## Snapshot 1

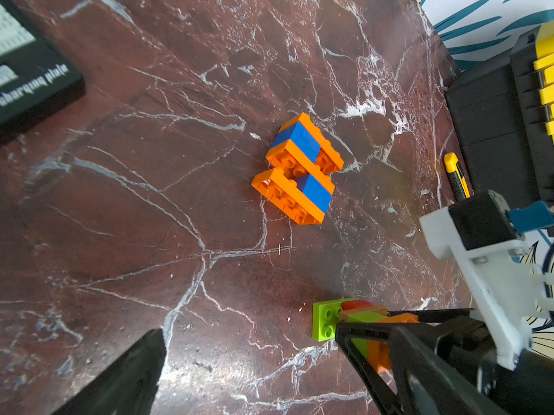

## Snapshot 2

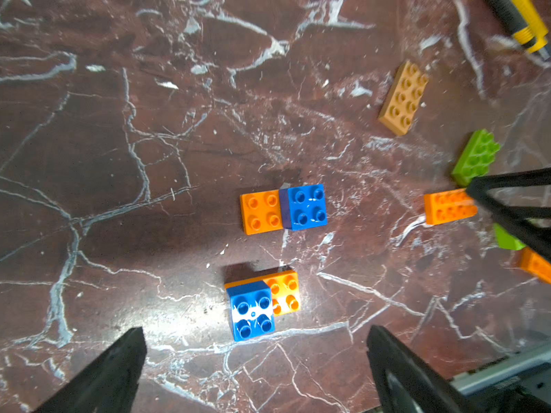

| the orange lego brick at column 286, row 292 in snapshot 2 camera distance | 20.0 cm |
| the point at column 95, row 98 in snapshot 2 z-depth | 15.5 cm |
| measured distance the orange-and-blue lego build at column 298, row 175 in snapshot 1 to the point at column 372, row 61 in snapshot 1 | 23.9 cm |
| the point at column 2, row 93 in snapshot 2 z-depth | 13.5 cm |
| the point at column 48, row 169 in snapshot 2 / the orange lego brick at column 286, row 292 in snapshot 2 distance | 19.7 cm |
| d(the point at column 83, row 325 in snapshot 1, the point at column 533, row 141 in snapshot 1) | 65.9 cm |
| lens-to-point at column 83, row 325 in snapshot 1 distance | 13.1 cm |
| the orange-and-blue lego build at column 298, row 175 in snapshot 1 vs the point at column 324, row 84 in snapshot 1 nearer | the orange-and-blue lego build at column 298, row 175 in snapshot 1 |
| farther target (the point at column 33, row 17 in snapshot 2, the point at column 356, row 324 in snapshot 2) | the point at column 356, row 324 in snapshot 2 |
